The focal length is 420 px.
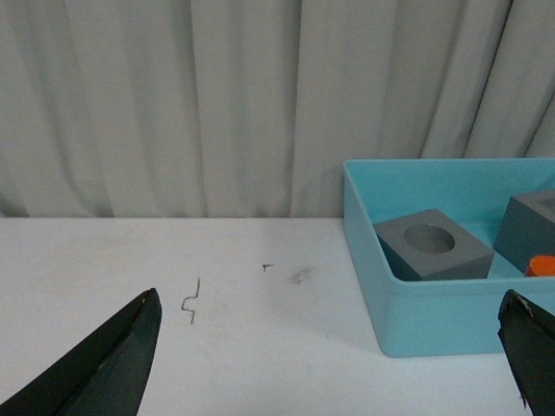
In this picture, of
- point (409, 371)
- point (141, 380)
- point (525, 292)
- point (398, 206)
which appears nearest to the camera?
point (141, 380)

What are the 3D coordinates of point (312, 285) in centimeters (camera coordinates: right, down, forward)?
(4.1, 9.0, 48.5)

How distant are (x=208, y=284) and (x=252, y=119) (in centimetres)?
20.7

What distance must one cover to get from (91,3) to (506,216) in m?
0.529

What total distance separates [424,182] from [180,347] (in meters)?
0.367

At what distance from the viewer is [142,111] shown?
1.637ft

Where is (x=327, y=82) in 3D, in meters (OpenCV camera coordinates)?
(0.057, -0.144, 0.476)

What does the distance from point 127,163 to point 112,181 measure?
0.038 m

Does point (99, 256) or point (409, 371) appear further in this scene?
point (99, 256)

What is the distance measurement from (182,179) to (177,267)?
0.125 m

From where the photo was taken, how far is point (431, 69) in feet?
1.604

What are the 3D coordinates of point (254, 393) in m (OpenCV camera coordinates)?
(-0.020, 0.164, 0.366)

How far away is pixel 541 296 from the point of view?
13.84 inches

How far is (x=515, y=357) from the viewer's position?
0.093 metres

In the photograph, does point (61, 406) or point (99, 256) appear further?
point (99, 256)

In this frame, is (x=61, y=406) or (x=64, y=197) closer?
(x=61, y=406)

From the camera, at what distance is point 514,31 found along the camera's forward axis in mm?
453

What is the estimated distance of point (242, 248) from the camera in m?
0.545

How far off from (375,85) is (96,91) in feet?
1.061

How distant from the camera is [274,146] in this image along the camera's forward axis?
537 millimetres

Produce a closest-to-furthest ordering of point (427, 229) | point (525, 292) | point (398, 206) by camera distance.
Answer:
point (525, 292) → point (427, 229) → point (398, 206)

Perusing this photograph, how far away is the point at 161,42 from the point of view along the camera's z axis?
1.504 feet

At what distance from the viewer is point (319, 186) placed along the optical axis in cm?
57.2
